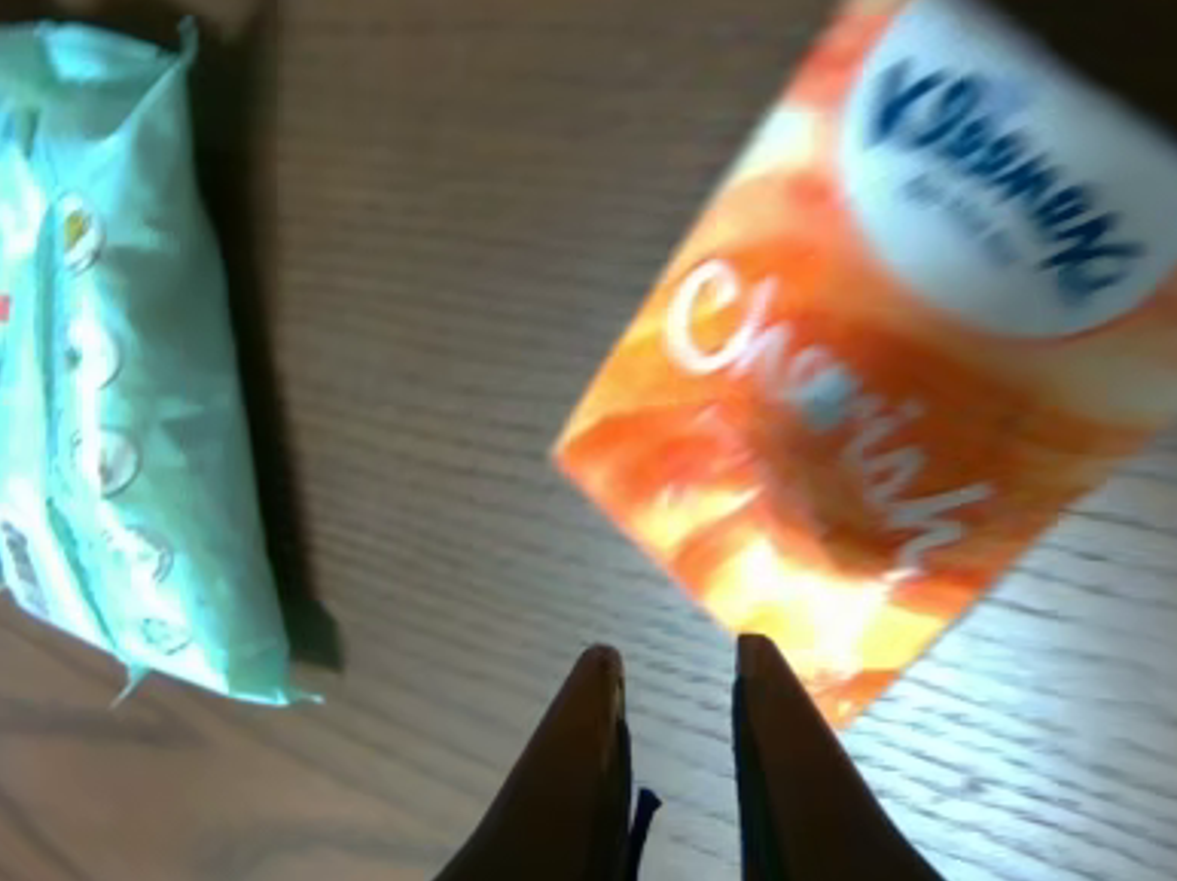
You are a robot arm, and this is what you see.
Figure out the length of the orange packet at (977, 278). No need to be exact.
About 73 mm.
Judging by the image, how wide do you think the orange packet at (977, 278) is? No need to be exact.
About 52 mm.
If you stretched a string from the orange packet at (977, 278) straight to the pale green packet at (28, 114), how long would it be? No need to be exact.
About 155 mm.
